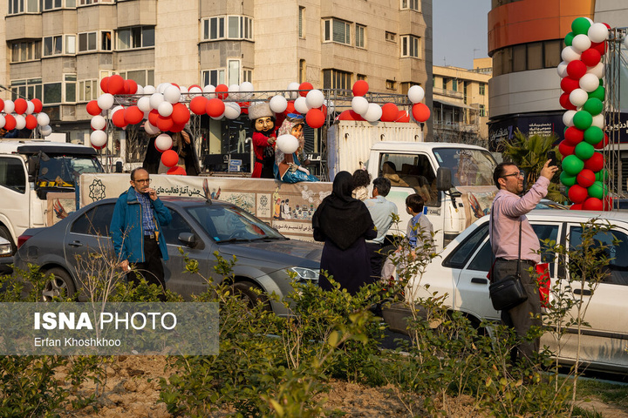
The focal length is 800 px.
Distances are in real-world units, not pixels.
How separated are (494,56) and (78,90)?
83.4ft

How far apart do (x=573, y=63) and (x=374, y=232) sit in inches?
475

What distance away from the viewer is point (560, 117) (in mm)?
39594

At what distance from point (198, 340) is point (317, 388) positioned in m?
1.65

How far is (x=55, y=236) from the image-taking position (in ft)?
32.5

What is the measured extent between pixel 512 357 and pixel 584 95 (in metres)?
12.8

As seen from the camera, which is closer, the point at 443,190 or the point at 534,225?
the point at 534,225

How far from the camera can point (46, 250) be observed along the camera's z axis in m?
9.81

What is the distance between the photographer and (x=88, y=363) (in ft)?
16.5

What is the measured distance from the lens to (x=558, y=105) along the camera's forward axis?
39812 mm

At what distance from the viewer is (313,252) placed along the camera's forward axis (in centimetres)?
909

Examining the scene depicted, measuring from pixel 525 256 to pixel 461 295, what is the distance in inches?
46.0

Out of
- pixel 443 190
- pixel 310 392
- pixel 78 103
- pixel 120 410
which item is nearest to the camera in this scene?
pixel 310 392

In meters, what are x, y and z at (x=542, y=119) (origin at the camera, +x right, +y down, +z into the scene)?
(11.53, -4.50, 40.25)

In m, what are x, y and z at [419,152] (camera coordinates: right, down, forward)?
(1.64, -0.87, 12.35)

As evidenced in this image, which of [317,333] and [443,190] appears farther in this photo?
[443,190]

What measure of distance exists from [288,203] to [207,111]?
22.1 feet

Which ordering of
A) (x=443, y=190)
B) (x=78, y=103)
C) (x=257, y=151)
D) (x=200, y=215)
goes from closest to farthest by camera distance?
(x=200, y=215), (x=443, y=190), (x=257, y=151), (x=78, y=103)

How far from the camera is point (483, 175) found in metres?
12.8

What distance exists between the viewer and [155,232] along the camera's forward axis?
799cm

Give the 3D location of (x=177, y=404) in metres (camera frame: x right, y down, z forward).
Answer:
(-0.77, 1.11, 4.51)

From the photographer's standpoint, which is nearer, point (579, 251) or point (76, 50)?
point (579, 251)

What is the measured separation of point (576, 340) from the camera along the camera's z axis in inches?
262
